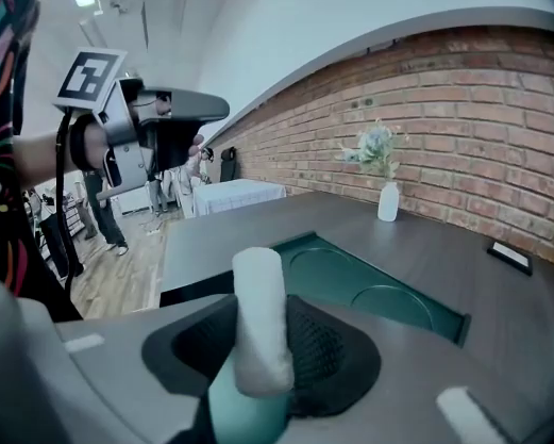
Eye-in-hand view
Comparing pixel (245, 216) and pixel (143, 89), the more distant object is pixel (245, 216).
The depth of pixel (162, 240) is 1935 millimeters.
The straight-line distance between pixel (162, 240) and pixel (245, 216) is 2033 millimeters.
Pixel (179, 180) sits 2073 millimeters from the camera.
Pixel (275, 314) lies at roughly 102 millimeters from the camera.
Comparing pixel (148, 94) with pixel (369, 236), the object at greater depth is pixel (369, 236).
